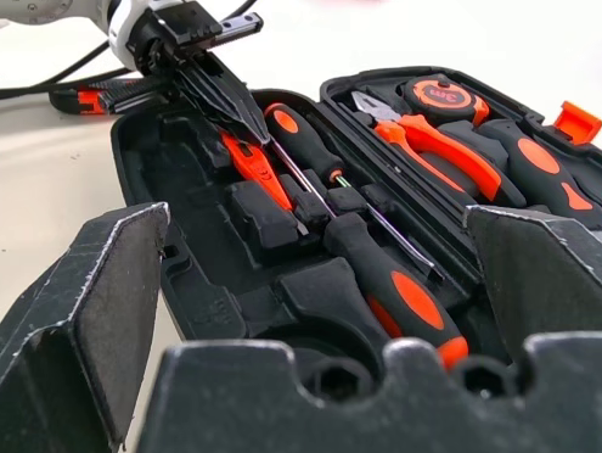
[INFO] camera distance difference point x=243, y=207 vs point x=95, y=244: 18 cm
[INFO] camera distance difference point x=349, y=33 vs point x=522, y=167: 25 cm
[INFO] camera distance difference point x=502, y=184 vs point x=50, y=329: 23 cm
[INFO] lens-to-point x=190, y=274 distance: 21 cm
